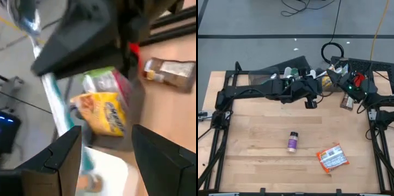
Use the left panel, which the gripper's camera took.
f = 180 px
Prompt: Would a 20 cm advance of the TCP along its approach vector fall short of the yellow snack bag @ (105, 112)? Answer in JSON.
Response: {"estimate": true}

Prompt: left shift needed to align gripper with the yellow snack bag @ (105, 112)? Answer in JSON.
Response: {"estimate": false}

